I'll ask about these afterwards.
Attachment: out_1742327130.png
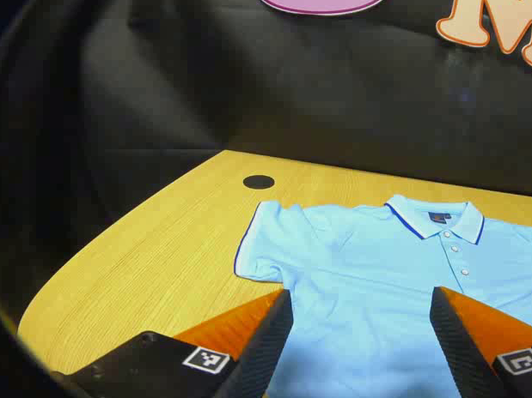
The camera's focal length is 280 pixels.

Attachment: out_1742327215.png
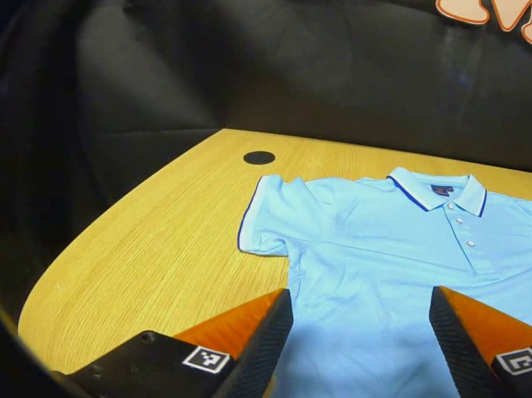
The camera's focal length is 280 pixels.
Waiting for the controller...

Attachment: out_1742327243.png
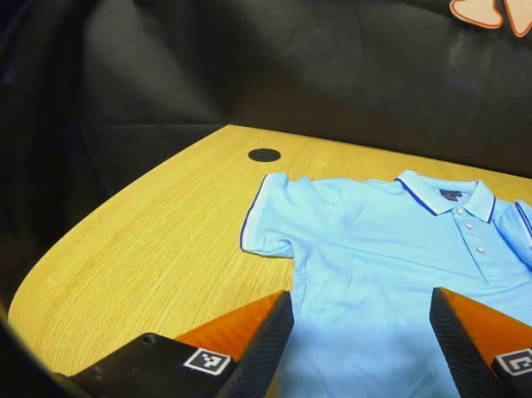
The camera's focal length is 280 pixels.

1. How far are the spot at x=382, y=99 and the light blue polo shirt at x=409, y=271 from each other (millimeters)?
It comes to 370 mm.
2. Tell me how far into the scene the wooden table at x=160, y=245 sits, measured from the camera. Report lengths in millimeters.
I'd estimate 259 mm.
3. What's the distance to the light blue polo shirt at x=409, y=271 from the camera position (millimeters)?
I'd estimate 216 mm.
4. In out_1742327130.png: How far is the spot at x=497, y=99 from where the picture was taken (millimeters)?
Approximately 346 mm.
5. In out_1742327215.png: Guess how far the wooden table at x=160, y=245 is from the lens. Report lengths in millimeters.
Around 274 mm.
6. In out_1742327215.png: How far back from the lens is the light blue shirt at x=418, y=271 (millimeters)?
Its depth is about 220 mm.
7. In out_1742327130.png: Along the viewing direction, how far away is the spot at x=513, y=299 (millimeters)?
Maybe 182 mm.
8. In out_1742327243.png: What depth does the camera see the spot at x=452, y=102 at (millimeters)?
388 mm.
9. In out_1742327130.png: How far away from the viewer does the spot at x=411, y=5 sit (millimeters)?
Looks like 320 mm.
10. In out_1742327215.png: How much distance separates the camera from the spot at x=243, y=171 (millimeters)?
The depth is 422 mm.
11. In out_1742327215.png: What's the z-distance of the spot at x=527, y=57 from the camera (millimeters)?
Roughly 273 mm from the viewpoint.
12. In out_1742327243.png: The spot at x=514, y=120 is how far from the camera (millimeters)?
It's about 350 mm away.
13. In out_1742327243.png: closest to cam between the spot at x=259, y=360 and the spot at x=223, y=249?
Closer: the spot at x=259, y=360
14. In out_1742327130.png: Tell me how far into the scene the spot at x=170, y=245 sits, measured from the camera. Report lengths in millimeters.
I'd estimate 315 mm.
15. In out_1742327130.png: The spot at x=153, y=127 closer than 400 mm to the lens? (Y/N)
N
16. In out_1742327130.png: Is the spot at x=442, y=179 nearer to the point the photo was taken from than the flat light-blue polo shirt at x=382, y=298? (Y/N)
N
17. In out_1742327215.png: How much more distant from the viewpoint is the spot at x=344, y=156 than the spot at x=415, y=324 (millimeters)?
The spot at x=344, y=156 is 305 mm farther back.
